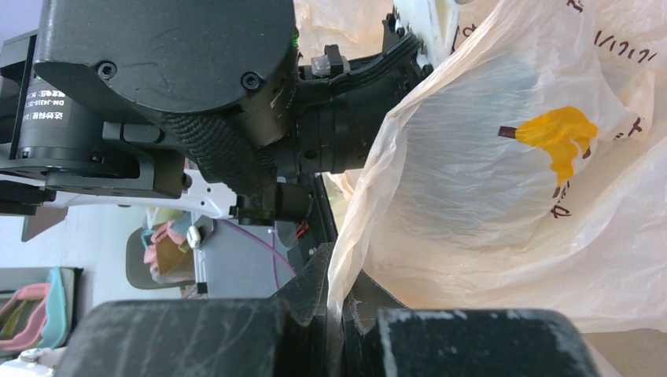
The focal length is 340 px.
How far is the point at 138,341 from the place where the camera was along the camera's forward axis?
31 millimetres

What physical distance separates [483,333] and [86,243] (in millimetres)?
2605

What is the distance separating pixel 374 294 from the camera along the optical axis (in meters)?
0.087

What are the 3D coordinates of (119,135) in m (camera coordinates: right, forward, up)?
(-0.091, 0.139, 0.024)

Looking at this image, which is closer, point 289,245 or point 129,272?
point 289,245

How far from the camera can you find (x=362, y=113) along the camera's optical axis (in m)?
0.163

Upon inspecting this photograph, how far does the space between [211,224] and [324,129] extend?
803mm

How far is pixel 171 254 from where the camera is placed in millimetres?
1489

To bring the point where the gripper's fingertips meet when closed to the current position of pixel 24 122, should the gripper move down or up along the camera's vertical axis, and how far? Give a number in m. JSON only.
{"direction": "up", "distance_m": 0.057}

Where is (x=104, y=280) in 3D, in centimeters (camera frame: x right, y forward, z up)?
(-142.7, 204.5, -53.0)

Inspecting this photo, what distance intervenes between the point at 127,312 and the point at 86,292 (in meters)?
2.564

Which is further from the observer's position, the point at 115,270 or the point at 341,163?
the point at 115,270

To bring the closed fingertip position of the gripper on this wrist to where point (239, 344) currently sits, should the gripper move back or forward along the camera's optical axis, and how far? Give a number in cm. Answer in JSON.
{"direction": "back", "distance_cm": 11.7}

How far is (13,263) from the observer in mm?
1960

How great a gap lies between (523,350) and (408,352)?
0.010 meters

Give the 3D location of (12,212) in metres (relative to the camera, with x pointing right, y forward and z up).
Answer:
(-0.300, 0.309, -0.018)

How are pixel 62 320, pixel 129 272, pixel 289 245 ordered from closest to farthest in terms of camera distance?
pixel 289 245, pixel 129 272, pixel 62 320

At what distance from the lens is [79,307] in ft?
6.589

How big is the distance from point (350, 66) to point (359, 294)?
0.402 feet

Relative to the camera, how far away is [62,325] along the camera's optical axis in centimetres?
192.0

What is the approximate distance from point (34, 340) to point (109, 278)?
1.533ft

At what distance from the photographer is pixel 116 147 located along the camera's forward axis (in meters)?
0.150

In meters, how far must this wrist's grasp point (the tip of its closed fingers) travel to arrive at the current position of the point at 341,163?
0.050

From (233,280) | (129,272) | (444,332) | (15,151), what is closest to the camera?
(444,332)

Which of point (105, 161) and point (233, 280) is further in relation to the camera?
point (233, 280)

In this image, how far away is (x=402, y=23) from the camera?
0.588 feet

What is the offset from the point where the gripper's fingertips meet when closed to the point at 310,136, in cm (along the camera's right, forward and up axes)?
(-1.2, 1.6, 5.4)
